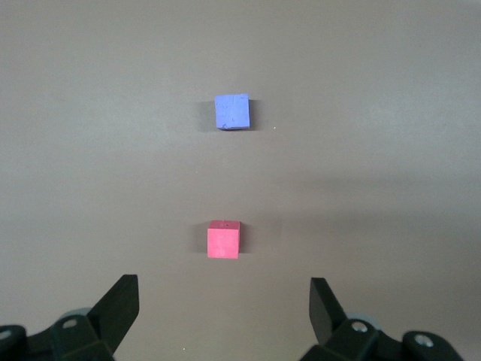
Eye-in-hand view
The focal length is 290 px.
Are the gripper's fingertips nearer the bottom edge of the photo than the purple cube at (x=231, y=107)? Yes
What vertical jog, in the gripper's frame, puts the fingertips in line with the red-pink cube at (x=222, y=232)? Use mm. 67 mm down
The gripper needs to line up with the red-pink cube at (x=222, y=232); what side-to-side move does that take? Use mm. 29 mm to the left
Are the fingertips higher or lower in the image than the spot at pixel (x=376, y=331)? Higher
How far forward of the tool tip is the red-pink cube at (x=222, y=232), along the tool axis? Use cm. Around 39 cm
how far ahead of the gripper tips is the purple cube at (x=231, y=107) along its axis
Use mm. Around 382 mm
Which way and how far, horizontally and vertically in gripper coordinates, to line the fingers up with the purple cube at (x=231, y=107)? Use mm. 12 mm to the left, 169 mm up
